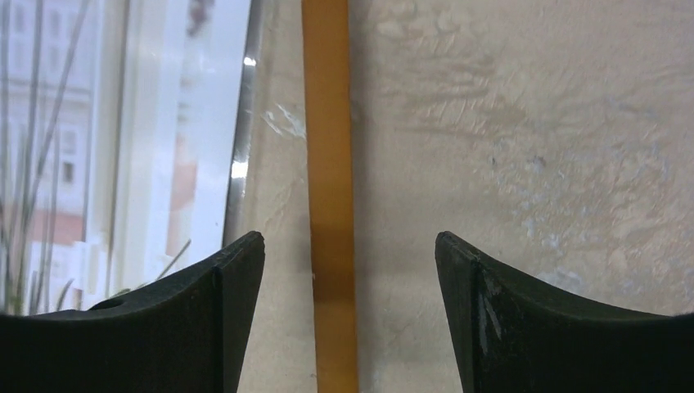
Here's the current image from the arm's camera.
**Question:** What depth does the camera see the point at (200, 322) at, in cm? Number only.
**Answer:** 8.7

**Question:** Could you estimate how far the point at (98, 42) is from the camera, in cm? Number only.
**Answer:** 16.4

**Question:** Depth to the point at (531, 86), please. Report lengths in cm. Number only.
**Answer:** 17.1

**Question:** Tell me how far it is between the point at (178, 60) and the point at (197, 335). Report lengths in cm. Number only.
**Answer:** 13.4

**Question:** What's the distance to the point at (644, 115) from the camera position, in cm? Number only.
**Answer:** 17.2

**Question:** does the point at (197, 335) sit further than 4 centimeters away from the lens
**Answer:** Yes

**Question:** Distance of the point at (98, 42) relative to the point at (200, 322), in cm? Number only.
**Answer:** 15.3

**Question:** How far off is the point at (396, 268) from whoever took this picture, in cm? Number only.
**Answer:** 18.0

